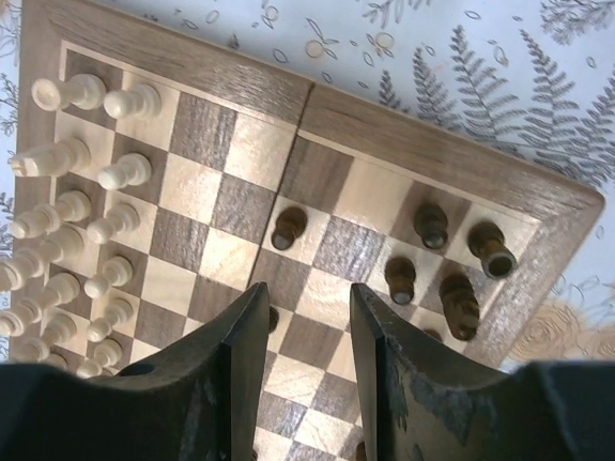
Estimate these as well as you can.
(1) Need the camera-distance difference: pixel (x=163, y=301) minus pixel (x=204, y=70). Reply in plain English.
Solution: by 2.0 inches
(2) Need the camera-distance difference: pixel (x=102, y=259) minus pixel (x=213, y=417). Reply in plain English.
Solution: by 6.6 inches
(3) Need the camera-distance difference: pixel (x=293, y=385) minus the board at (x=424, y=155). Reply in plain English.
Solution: by 2.4 inches
